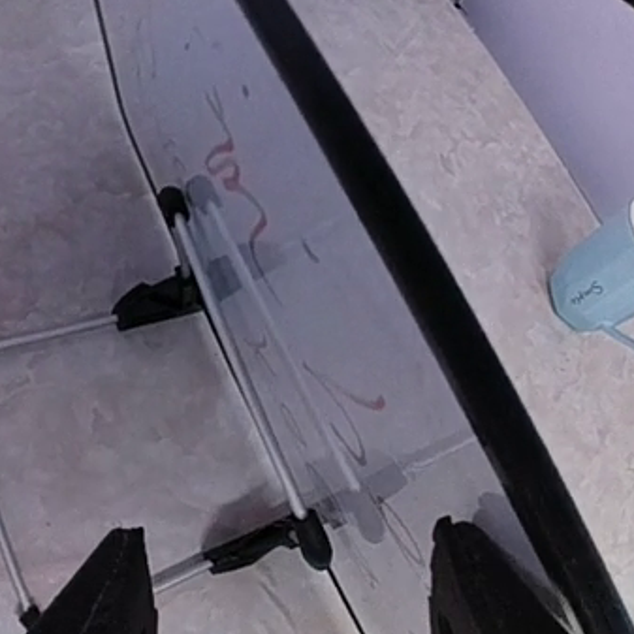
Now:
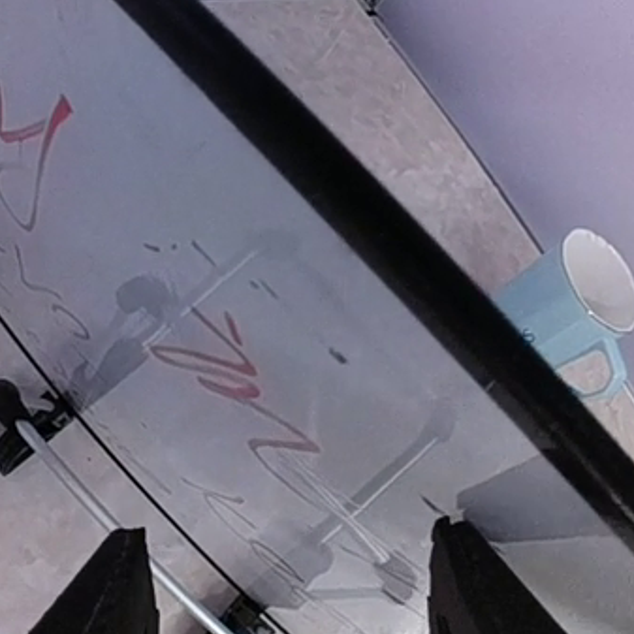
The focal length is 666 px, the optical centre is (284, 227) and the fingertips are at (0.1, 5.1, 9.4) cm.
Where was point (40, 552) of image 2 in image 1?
[166, 432]
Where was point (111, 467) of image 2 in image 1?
[226, 369]
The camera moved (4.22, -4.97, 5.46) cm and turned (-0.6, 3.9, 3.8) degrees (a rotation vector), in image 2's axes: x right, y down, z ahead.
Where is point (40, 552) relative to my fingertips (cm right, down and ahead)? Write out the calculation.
Match in image 1: (166, 432)
Lens distortion: too large to triangulate
Depth ≈ 29.1 cm
Right of the camera ≈ -12.2 cm
Down from the camera ≈ 16.3 cm
From the fingertips = (right, down, depth) − fingertips = (-12.2, 16.3, 29.1) − (0.1, 5.1, 9.4) = (-12.3, 11.2, 19.7) cm
Between the fingers? no
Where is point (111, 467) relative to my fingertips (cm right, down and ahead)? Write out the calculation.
Match in image 1: (226, 369)
Lens distortion: too large to triangulate
Depth ≈ 33.2 cm
Right of the camera ≈ -9.2 cm
Down from the camera ≈ 12.8 cm
From the fingertips = (right, down, depth) − fingertips = (-9.2, 12.8, 33.2) − (0.1, 5.1, 9.4) = (-9.3, 7.7, 23.8) cm
Between the fingers? no
